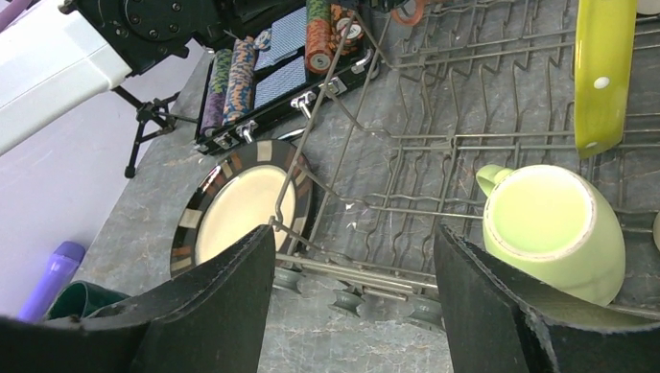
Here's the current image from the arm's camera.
Where along the depth axis is pixel x=432, y=57, counting from the camera?
=> 48.0 centimeters
Checking: how far is pixel x=191, y=90 from the green mug located at x=554, y=232?
=> 72.7 centimeters
How far apart are pixel x=351, y=46 and pixel x=561, y=70 in real space, point to point?
=> 25.8 centimeters
So how far away from us is the green mug located at x=554, y=232 in this picture?
=> 20.8 centimeters
